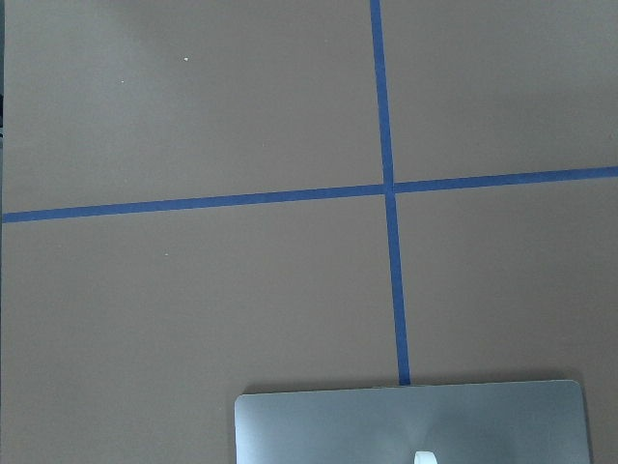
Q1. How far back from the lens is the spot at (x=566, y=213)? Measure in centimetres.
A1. 41.0 centimetres.

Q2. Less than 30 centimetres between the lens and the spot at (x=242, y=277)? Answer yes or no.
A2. no

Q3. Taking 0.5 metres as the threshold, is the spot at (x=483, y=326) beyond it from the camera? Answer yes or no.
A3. no

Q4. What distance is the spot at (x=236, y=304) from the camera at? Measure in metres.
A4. Roughly 0.429 metres.

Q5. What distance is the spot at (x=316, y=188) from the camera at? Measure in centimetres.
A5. Roughly 43.4 centimetres.

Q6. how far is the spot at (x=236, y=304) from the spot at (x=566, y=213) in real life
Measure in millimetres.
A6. Roughly 318 millimetres.

